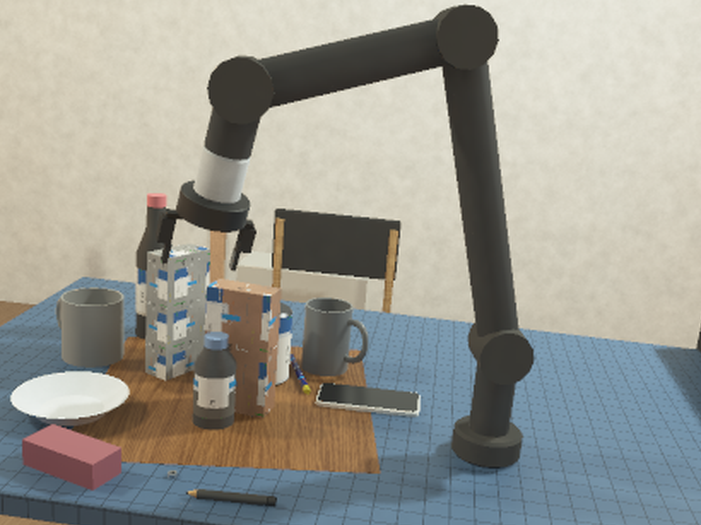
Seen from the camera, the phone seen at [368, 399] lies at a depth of 115.7 centimetres.
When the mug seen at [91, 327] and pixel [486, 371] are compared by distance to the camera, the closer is pixel [486, 371].
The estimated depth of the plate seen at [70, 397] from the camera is 109.8 centimetres.
